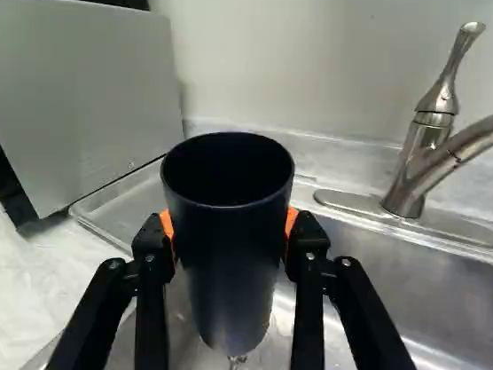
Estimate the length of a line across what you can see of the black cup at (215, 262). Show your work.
Actual span: about 15.8 cm
Edge pixels: (205, 341), (232, 132)
Span in the image = sqrt((232 - 205)^2 + (341 - 132)^2) = 211 px
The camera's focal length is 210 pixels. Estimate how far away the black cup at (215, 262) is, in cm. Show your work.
Depth = focal length * actual span / span in the image = 210 * 15.8 / 211 = 15.7 cm
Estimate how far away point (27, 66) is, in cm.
25.9
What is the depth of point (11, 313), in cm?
21.9
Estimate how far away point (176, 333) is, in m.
0.299
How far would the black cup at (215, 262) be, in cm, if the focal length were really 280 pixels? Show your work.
Depth = focal length * actual span / span in the image = 280 * 15.8 / 211 = 21.0 cm
